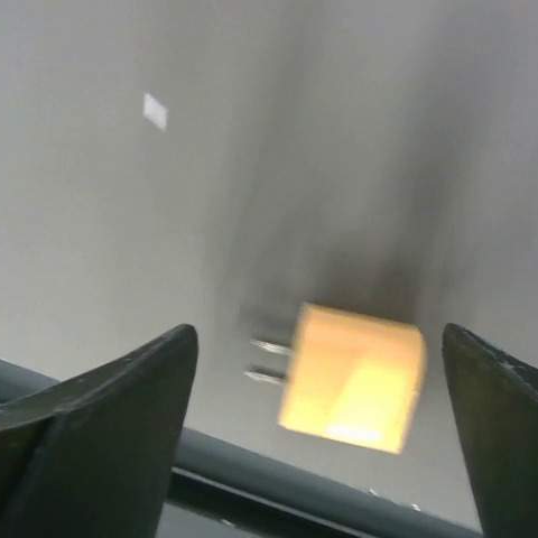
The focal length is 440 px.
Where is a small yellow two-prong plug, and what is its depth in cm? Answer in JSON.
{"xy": [353, 376], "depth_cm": 14.9}
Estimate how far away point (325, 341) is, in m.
0.15
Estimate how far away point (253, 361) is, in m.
0.18
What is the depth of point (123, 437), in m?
0.09
